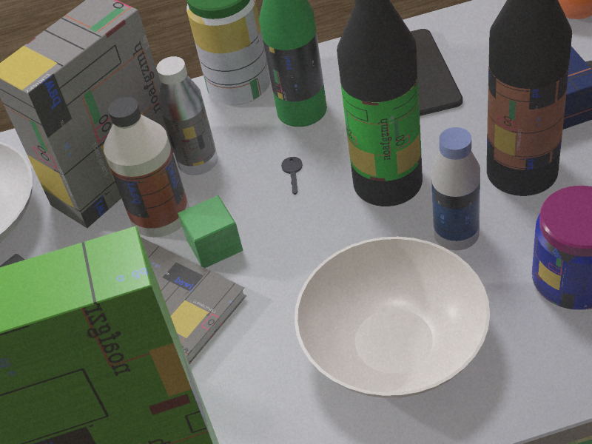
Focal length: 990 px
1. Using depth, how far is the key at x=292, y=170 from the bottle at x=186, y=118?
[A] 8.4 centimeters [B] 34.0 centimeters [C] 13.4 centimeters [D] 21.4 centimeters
C
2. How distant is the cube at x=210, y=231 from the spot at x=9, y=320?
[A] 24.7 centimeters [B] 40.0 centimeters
B
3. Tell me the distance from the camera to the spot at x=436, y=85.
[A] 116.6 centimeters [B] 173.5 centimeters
A
